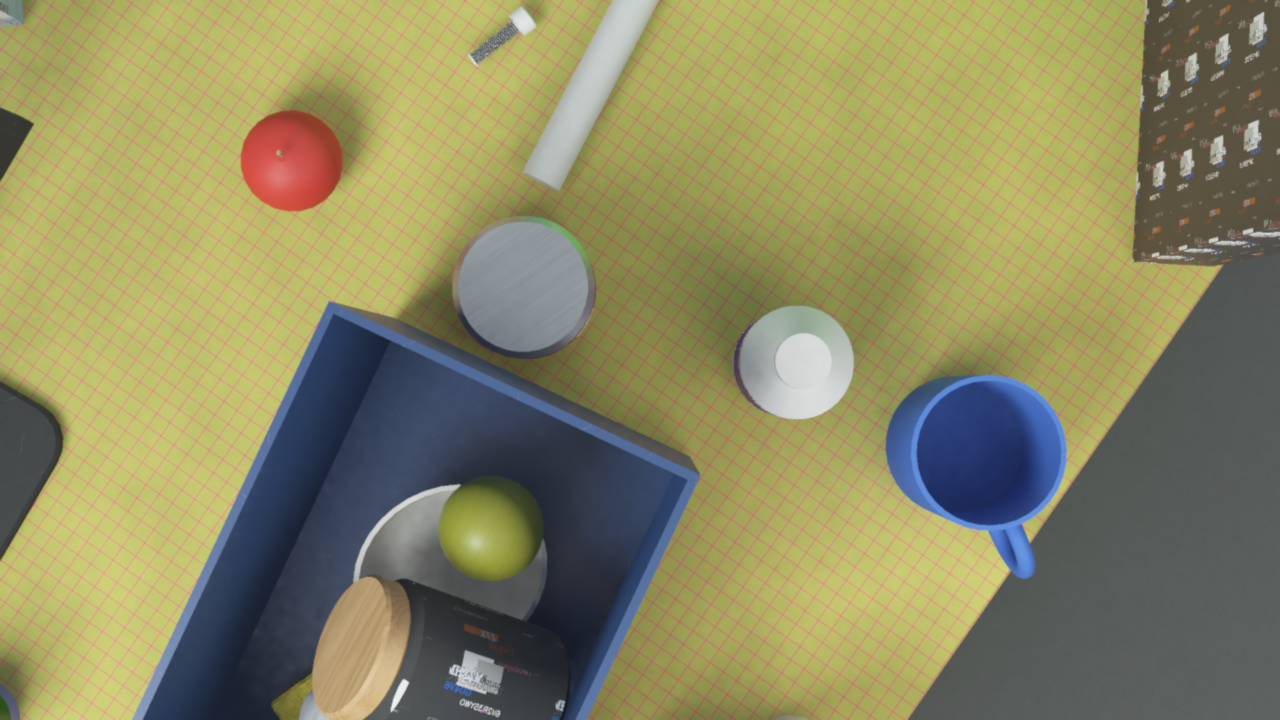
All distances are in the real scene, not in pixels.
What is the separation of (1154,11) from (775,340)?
322 millimetres

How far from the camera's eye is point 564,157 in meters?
1.058

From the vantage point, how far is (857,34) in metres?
1.082

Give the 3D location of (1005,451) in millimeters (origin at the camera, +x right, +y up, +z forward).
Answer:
(222, -56, 1074)

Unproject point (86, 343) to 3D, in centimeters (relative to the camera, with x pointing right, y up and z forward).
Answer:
(-33.9, 1.0, 108.2)

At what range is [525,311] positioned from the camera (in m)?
1.046

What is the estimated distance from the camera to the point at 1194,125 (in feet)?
3.175

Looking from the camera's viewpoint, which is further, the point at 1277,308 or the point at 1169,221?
the point at 1277,308

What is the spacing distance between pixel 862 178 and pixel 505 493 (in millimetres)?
302

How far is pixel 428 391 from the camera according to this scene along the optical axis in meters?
1.077

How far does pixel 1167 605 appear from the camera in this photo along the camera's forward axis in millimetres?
1797

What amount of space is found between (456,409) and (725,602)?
0.202m

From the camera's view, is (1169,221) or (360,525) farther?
(360,525)

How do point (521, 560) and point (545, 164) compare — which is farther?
point (545, 164)

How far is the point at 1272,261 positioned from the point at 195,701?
124.4 centimetres

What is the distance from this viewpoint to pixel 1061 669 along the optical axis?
179.7 centimetres

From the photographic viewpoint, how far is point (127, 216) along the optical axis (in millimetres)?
1083
